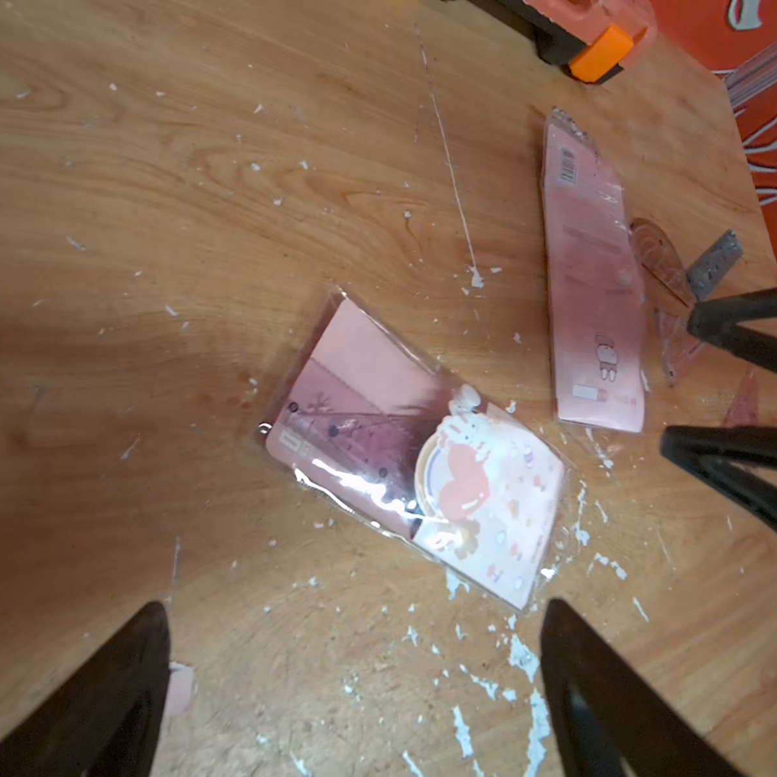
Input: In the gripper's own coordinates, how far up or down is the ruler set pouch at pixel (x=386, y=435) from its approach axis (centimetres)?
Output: It's 3.2 centimetres down in the gripper's frame.
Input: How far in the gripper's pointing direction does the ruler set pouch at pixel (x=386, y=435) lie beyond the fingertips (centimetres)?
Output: About 11.6 centimetres along the axis.
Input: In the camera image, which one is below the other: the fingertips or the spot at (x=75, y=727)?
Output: The spot at (x=75, y=727) appears below the fingertips in the camera image.
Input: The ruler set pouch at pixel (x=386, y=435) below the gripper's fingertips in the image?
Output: No.
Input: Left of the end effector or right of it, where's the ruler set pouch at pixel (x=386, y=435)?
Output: Right, judging by the image.
